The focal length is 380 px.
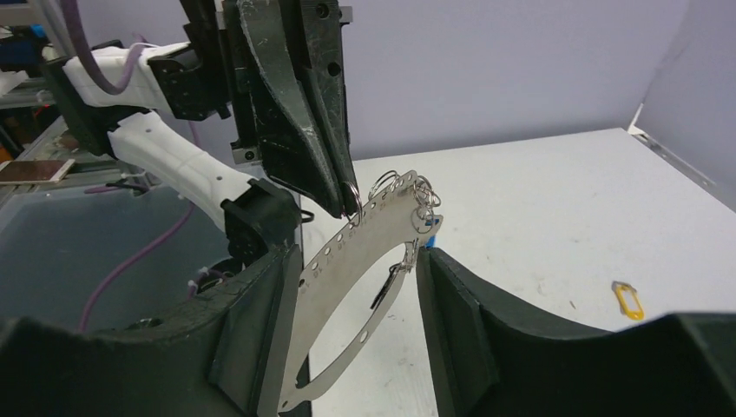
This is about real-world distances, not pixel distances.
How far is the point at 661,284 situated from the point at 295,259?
22.38 inches

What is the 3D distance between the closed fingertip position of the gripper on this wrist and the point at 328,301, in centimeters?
5.3

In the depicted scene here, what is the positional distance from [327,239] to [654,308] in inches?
17.88

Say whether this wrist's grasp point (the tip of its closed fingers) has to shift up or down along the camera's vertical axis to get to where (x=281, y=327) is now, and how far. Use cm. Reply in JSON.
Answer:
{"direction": "down", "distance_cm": 2.0}

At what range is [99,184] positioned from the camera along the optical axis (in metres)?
0.724

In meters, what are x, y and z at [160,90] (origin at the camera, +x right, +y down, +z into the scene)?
(-0.189, -0.108, 0.343)

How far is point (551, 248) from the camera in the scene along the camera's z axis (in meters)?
0.563

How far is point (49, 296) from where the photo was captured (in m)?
0.530

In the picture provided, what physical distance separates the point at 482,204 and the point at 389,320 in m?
0.277

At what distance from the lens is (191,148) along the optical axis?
47.5cm

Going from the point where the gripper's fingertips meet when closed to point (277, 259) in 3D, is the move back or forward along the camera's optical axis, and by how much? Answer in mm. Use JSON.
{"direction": "back", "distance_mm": 27}

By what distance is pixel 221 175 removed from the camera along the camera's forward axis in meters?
0.461

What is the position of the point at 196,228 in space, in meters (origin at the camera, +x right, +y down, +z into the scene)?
(-0.280, 0.033, 0.623)

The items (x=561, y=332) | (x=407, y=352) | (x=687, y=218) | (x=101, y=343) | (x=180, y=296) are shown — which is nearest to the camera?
(x=101, y=343)

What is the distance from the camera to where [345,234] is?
0.600 feet

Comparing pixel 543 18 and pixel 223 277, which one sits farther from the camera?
pixel 543 18

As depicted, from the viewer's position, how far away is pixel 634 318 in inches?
18.46

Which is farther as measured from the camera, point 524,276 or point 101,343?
point 524,276

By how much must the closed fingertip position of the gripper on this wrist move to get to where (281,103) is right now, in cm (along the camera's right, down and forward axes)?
(-4.0, -7.1, 4.3)

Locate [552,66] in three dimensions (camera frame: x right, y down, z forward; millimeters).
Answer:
(356, -269, 711)

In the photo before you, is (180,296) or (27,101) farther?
(27,101)

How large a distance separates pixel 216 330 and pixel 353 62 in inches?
25.13

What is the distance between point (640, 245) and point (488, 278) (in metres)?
0.247

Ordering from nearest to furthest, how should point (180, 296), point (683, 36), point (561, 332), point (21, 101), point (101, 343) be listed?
point (101, 343) → point (561, 332) → point (180, 296) → point (683, 36) → point (21, 101)

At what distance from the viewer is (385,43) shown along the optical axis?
2.082 ft

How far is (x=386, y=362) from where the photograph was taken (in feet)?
1.443

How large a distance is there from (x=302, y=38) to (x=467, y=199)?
50.5cm
